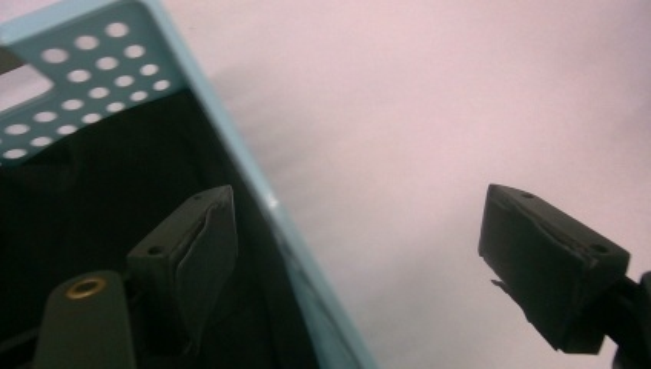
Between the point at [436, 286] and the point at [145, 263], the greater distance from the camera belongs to the point at [436, 286].
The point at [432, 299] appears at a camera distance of 21.3 cm.
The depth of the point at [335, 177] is 22.5 cm.
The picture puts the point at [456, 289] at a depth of 21.5 cm.
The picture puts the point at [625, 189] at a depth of 24.2 cm.
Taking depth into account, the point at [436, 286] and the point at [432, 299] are 0.8 cm apart.
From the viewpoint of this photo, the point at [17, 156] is 18.8 cm away.
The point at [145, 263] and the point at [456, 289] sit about 20.0 cm from each other.
